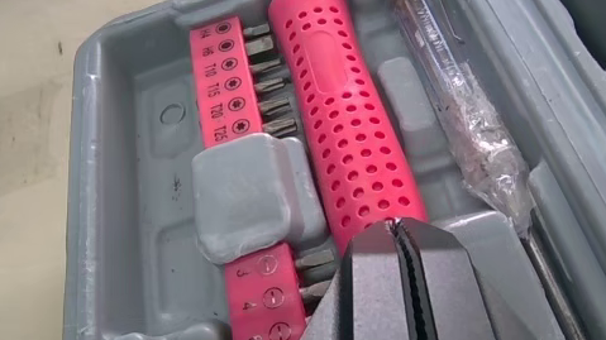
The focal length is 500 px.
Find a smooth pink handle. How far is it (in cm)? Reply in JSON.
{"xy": [364, 178], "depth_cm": 11.1}
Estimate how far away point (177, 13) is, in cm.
14.9
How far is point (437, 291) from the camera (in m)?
0.07
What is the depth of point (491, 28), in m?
0.12
